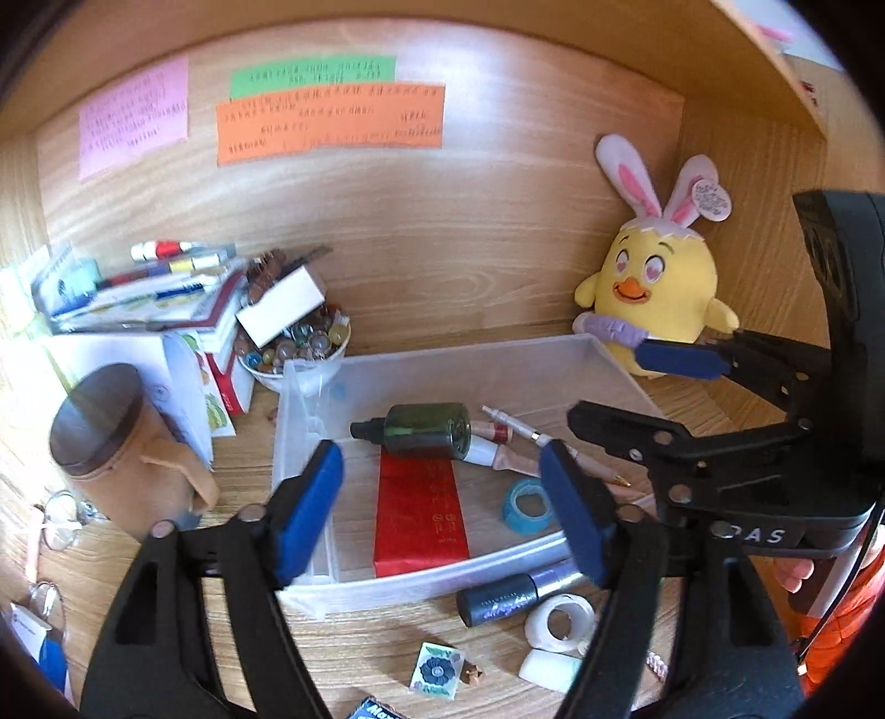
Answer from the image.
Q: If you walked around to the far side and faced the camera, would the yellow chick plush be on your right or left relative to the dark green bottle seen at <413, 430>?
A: left
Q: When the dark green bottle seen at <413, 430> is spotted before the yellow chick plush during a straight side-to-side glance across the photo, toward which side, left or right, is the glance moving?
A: right
